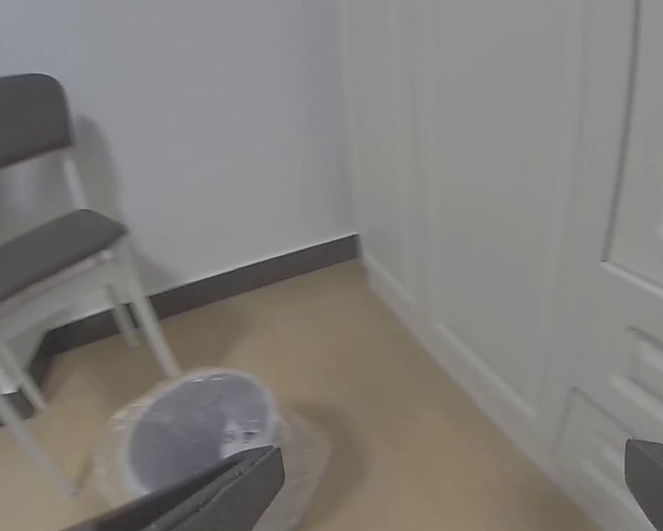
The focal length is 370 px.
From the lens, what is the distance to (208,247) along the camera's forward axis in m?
1.198

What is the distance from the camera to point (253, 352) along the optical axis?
1.007 m

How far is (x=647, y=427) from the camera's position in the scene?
273 millimetres

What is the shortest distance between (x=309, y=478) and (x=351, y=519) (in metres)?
0.140

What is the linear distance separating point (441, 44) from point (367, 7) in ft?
0.965

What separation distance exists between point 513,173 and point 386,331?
25.68 inches

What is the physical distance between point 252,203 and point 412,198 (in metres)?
0.637

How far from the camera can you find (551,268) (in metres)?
0.379

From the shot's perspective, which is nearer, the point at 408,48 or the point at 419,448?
the point at 408,48

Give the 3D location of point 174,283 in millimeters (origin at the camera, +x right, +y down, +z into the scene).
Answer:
(-506, 55, 1208)

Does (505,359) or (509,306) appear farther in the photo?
(505,359)

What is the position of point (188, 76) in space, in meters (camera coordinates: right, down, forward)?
(-0.420, -0.511, 0.991)

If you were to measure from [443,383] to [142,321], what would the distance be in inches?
25.70

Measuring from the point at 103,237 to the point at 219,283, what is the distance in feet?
1.976

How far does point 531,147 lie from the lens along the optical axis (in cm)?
36.1

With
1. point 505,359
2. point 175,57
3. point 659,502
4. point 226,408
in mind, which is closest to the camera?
point 659,502

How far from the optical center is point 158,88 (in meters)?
0.981

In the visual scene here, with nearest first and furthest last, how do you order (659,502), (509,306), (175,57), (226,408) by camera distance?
1. (659,502)
2. (509,306)
3. (226,408)
4. (175,57)

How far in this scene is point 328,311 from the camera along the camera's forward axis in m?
1.115

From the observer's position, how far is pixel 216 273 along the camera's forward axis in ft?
4.067

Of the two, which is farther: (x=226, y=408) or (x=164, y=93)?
(x=164, y=93)

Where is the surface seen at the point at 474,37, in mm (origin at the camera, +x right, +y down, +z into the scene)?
(163, -291, 399)

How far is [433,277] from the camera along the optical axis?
0.703 metres
